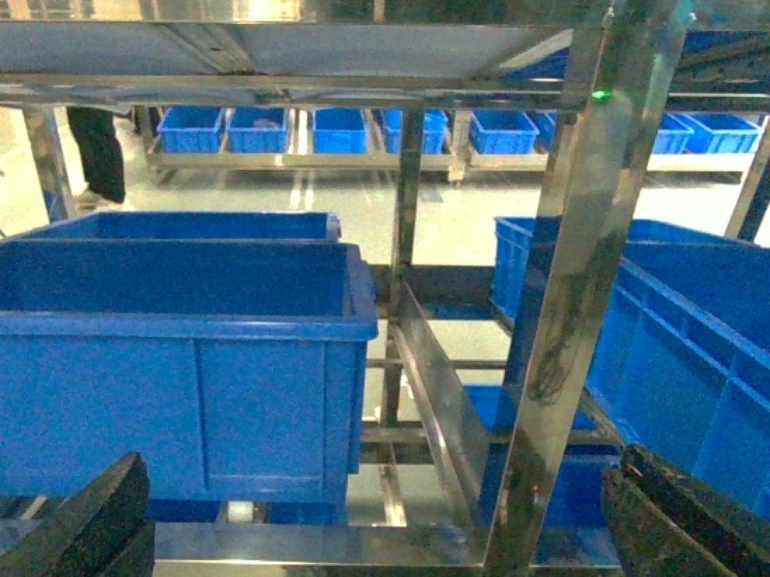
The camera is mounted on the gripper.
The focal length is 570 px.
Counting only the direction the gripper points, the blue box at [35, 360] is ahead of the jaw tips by 28.7 centimetres.
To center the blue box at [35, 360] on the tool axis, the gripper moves 23.5 centimetres to the left and 16.9 centimetres down.
